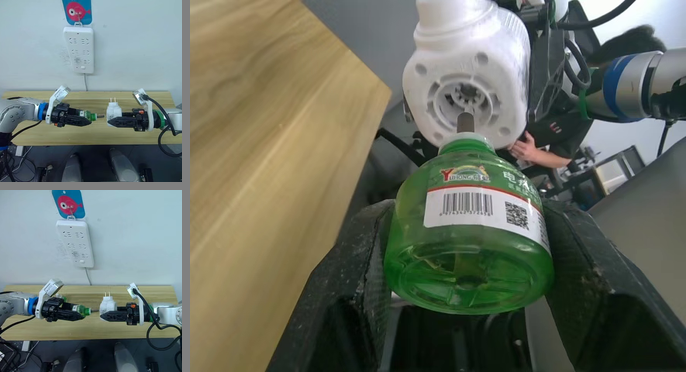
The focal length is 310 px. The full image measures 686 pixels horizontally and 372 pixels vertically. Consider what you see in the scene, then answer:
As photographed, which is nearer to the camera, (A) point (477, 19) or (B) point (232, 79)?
(A) point (477, 19)

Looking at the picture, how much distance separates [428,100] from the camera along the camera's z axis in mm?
134

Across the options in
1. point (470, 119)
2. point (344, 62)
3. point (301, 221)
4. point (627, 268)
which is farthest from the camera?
point (344, 62)

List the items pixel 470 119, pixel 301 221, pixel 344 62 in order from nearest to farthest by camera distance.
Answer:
pixel 470 119
pixel 301 221
pixel 344 62

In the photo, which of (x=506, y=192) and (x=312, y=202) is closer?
(x=506, y=192)

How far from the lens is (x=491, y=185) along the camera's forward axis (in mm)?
73

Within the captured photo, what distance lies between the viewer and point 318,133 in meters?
0.356

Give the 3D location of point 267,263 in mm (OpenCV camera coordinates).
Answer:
(-137, 65, 244)

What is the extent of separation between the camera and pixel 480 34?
0.117m

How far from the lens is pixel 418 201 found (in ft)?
0.248

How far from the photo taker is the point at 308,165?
1.057 ft

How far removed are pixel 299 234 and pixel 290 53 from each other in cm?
24.7

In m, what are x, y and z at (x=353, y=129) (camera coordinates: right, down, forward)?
(-0.111, -0.071, 0.409)

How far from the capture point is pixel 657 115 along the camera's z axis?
0.884 feet

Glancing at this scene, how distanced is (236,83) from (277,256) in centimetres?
17.8

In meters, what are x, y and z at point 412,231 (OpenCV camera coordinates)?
(-0.006, 0.011, 0.069)

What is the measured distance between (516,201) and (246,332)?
0.230 m

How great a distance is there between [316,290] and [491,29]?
0.360ft

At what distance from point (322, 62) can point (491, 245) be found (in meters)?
0.445

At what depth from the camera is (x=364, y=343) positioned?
0.065 m

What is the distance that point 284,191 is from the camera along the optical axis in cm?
28.7

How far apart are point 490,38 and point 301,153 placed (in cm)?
26.4

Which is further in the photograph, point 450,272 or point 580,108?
point 580,108
